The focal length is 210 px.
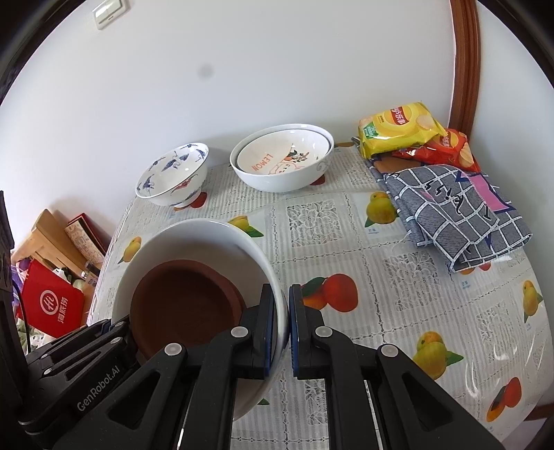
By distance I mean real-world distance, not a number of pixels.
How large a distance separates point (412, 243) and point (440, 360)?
0.17m

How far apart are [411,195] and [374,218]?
7.3 cm

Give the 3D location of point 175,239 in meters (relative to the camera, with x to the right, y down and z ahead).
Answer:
(-0.071, 0.002, 0.132)

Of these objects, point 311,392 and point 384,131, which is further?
point 384,131

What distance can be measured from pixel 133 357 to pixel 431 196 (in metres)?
0.40

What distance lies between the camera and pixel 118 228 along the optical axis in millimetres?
436

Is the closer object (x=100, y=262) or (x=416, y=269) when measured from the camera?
(x=416, y=269)

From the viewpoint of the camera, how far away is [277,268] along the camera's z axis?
0.29 meters

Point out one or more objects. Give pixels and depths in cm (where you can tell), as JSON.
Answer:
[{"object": "light switch", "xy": [108, 13]}, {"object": "table", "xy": [346, 249], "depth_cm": 29.2}]

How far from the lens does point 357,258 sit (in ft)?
0.92

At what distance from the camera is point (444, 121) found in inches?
16.67

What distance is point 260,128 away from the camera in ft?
1.48

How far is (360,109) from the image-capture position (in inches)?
16.67

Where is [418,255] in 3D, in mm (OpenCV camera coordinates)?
(196, 28, 259)

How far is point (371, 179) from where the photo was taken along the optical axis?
37.1 centimetres

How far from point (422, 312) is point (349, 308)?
0.10m

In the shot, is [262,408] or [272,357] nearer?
[272,357]

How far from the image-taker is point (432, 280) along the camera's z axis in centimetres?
23.3
